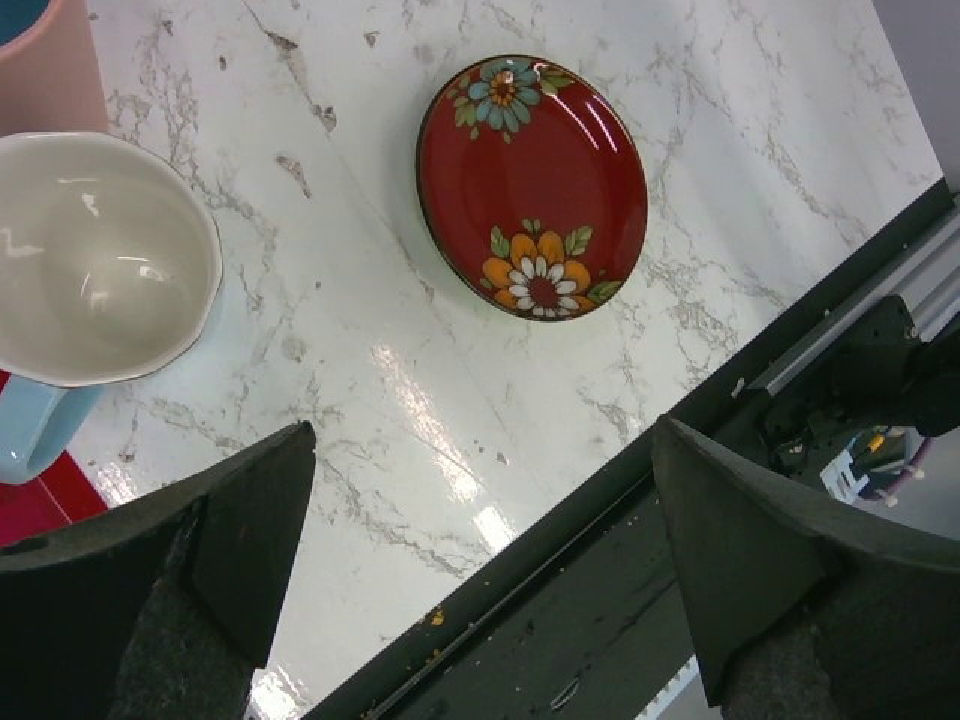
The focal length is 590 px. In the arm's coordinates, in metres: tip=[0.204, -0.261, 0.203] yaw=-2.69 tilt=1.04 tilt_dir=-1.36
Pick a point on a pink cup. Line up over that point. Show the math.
Pink cup: at (51, 90)
Spot straight below the gripper: (352, 431)
Error right in the picture ≈ -0.123 m
Error up in the picture ≈ 0.118 m
Picture right, in the arm's axes = (cos(yaw), sin(yaw)) = (cos(-2.69), sin(-2.69)) = (-0.900, -0.436)
Picture up, in the arm's axes = (-sin(yaw), cos(yaw)) = (0.436, -0.900)
Move = error right * picture right + error up * picture up = -0.123 * (-0.900, -0.436) + 0.118 * (0.436, -0.900) = (0.162, -0.053) m
Goal = tip + move = (0.204, -0.261) + (0.162, -0.053) = (0.366, -0.314) m
Distance to move = sqrt(0.162^2 + (-0.053)^2) = 0.170 m
Already lined up (within 0.02 m)? 0.170 >= 0.02, so no
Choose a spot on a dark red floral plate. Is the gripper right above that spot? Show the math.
Dark red floral plate: at (531, 186)
Spot straight below the gripper: (352, 431)
Error right in the picture ≈ 0.101 m
Error up in the picture ≈ 0.149 m
Picture right, in the arm's axes = (cos(yaw), sin(yaw)) = (cos(-2.69), sin(-2.69)) = (-0.900, -0.436)
Picture up, in the arm's axes = (-sin(yaw), cos(yaw)) = (0.436, -0.900)
Move = error right * picture right + error up * picture up = 0.101 * (-0.900, -0.436) + 0.149 * (0.436, -0.900) = (-0.026, -0.178) m
Goal = tip + move = (0.204, -0.261) + (-0.026, -0.178) = (0.178, -0.439) m
Distance to move = sqrt((-0.026)^2 + (-0.178)^2) = 0.180 m
Lined up (within 0.02 m)? 0.180 >= 0.02, so no
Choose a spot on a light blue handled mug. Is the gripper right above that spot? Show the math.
Light blue handled mug: at (111, 258)
Spot straight below the gripper: (352, 431)
Error right in the picture ≈ -0.120 m
Error up in the picture ≈ 0.084 m
Picture right, in the arm's axes = (cos(yaw), sin(yaw)) = (cos(-2.69), sin(-2.69)) = (-0.900, -0.436)
Picture up, in the arm's axes = (-sin(yaw), cos(yaw)) = (0.436, -0.900)
Move = error right * picture right + error up * picture up = -0.120 * (-0.900, -0.436) + 0.084 * (0.436, -0.900) = (0.145, -0.023) m
Goal = tip + move = (0.204, -0.261) + (0.145, -0.023) = (0.349, -0.284) m
Distance to move = sqrt(0.145^2 + (-0.023)^2) = 0.147 m
Lined up (within 0.02 m)? 0.147 >= 0.02, so no
